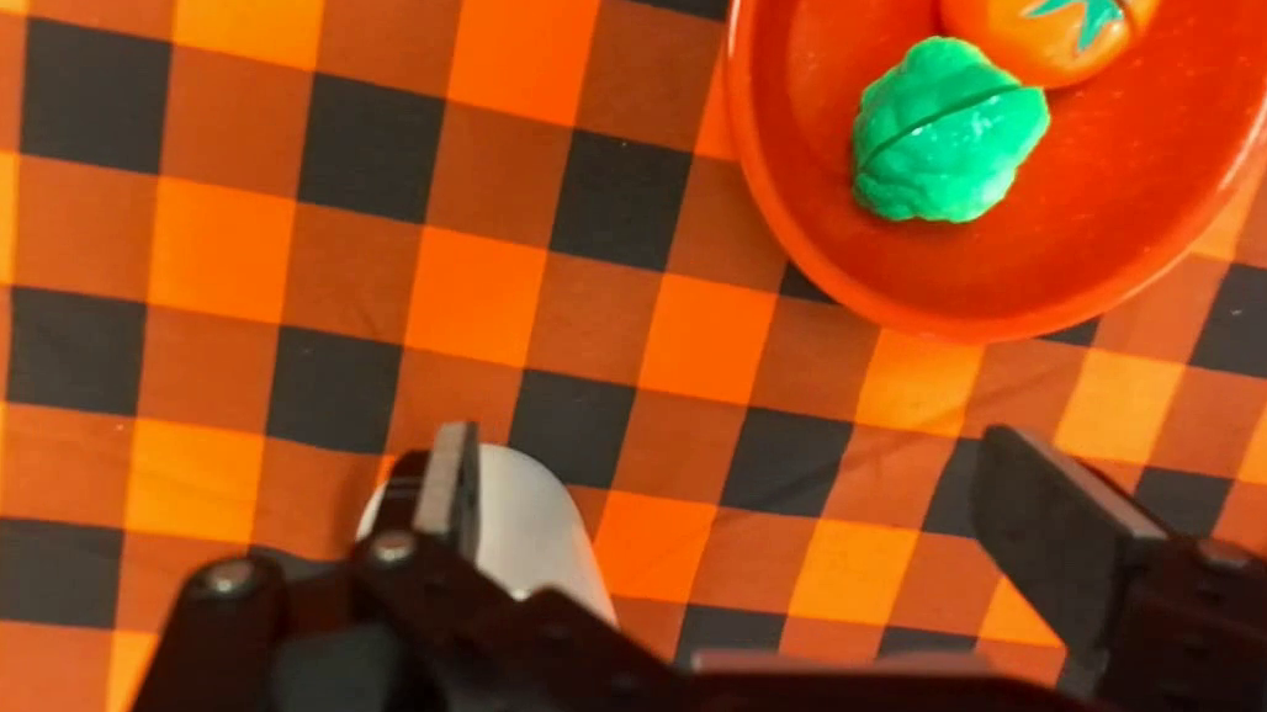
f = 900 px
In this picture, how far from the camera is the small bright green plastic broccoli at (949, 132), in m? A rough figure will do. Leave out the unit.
0.25
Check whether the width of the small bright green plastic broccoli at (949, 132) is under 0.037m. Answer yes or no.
No.
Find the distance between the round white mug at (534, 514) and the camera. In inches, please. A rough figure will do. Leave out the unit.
11
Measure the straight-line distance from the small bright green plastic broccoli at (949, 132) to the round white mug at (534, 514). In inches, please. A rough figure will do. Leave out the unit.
6
